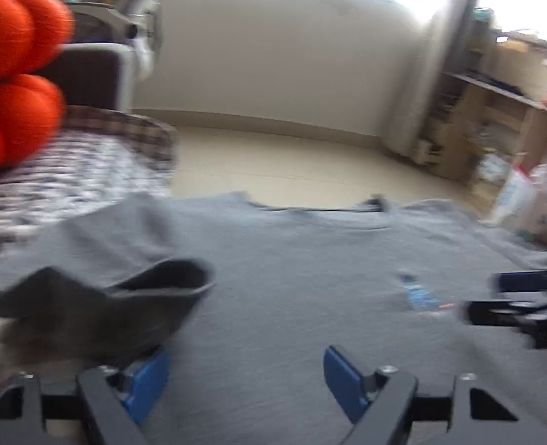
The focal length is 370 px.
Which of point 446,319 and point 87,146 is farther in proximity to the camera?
point 87,146

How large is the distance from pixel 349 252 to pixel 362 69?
7.414 ft

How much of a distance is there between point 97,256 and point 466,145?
100.50 inches

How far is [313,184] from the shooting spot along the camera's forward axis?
1.64 meters

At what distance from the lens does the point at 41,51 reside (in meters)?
0.36

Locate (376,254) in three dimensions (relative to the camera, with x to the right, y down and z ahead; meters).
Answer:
(0.088, 0.026, 0.305)

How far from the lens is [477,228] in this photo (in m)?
0.42

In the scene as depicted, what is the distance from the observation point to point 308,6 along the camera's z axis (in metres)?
1.97

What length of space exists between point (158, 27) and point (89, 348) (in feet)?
4.75

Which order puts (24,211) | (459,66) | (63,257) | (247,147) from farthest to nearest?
1. (459,66)
2. (247,147)
3. (24,211)
4. (63,257)

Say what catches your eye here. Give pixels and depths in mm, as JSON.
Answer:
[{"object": "grey T-shirt", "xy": [298, 273], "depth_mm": 255}]

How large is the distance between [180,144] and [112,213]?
160.6 cm

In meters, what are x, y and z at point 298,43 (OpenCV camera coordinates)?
(0.166, -1.093, 2.071)

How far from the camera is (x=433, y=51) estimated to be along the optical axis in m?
2.07

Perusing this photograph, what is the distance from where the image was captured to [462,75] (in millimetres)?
2194

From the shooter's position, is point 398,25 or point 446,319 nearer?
point 446,319

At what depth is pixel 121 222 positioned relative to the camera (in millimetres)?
256

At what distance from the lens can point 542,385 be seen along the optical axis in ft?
0.64
